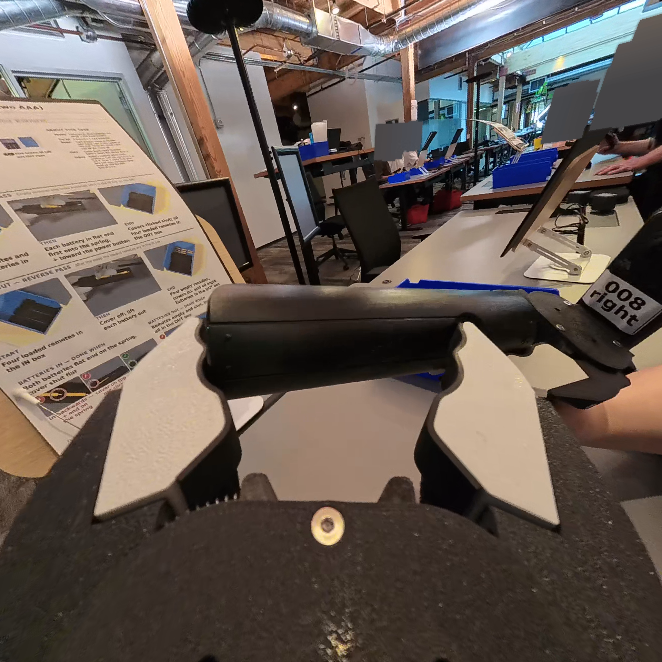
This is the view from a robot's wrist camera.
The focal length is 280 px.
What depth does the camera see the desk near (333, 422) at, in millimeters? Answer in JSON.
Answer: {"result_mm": 451}
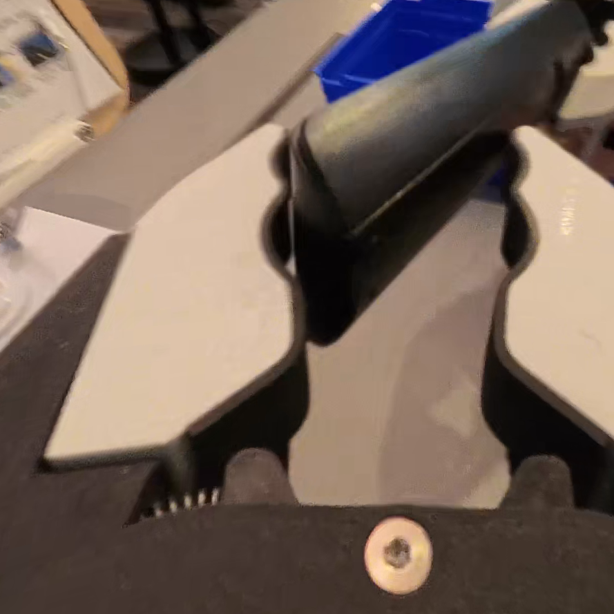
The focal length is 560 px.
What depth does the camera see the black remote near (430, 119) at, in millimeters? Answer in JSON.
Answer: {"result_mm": 115}
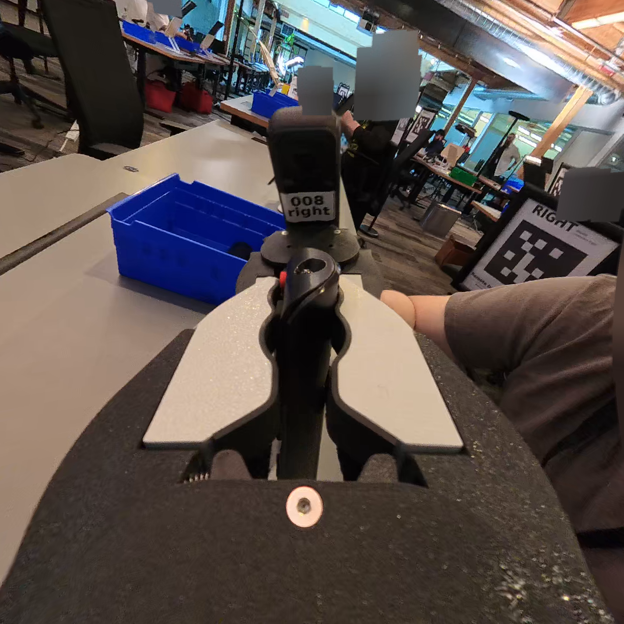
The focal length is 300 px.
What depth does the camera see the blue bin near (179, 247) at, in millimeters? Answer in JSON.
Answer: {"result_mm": 385}
